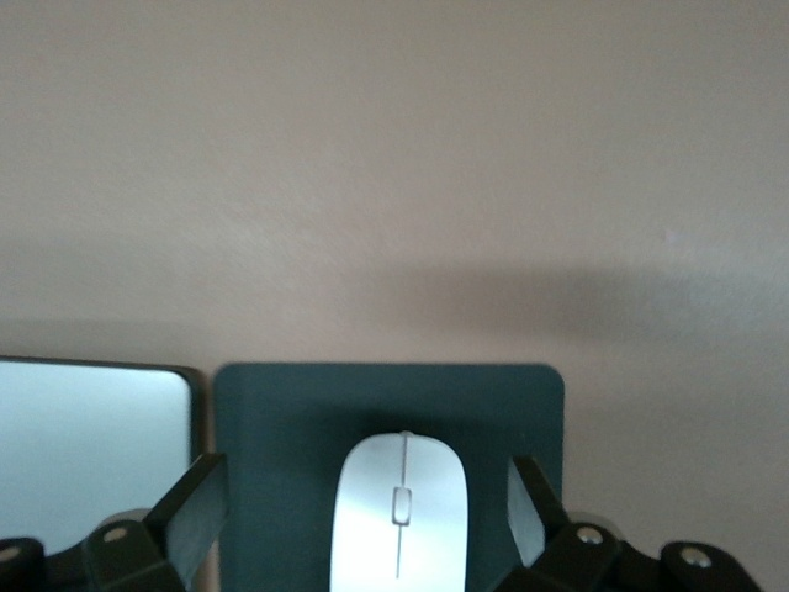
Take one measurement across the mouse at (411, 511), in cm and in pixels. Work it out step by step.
Real span ≈ 5.8 cm
Opposite edges: (334, 511), (467, 511)
Span in the image = 467 - 334 = 133 px
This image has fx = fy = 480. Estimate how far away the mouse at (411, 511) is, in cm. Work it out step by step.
Distance = focal length × real span / span in the image = 480 × 5.8 / 133 = 20.9 cm
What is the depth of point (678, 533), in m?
0.217
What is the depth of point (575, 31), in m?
0.208
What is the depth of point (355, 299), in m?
0.219
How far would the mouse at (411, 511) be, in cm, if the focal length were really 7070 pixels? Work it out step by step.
Distance = focal length × real span / span in the image = 7070 × 5.8 / 133 = 308.3 cm
